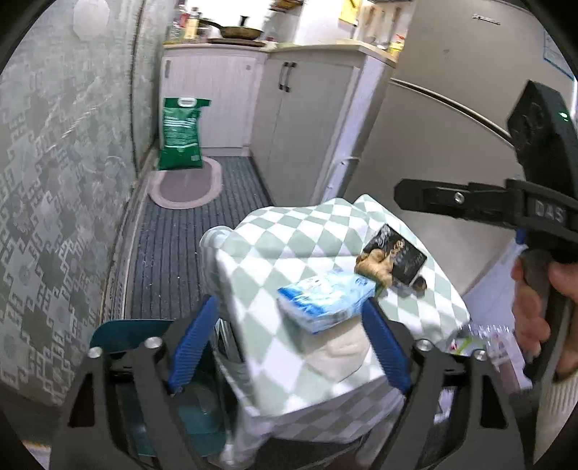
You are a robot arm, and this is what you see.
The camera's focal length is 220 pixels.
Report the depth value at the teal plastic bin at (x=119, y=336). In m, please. It's 0.27 metres away.
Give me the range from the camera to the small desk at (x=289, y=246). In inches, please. Looks like 9 inches.
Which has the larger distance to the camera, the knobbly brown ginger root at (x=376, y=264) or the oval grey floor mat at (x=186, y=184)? Probably the oval grey floor mat.
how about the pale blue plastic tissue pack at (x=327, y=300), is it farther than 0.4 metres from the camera No
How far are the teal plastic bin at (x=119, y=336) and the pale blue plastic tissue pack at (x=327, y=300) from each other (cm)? Around 35 centimetres.
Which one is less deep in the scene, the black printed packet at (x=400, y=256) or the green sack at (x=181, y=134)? Looks like the black printed packet.
